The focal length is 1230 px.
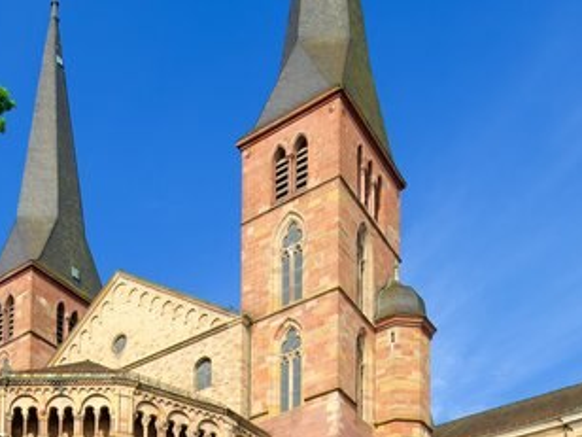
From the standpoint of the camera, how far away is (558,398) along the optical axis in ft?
152

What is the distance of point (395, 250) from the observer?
38938 mm

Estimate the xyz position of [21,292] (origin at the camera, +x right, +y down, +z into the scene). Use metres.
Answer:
(-10.49, 2.87, 47.00)

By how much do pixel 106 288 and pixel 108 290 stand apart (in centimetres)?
13

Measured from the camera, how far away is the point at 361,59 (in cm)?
4037

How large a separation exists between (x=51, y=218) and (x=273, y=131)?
1462 centimetres

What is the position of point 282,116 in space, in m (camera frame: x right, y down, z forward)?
(-0.30, -3.06, 37.52)

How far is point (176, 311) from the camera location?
37390 millimetres

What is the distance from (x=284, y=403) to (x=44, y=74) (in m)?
24.8

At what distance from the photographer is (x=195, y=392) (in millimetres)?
35971

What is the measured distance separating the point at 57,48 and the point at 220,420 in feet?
88.7

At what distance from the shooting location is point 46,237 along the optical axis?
48143mm

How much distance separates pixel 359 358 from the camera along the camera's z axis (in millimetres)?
35186

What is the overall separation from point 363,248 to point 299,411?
590 centimetres

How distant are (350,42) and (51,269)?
15540mm

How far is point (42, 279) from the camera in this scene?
154 ft

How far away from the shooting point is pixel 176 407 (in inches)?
1229

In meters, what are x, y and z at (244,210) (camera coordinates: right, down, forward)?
(-1.45, -0.21, 37.63)
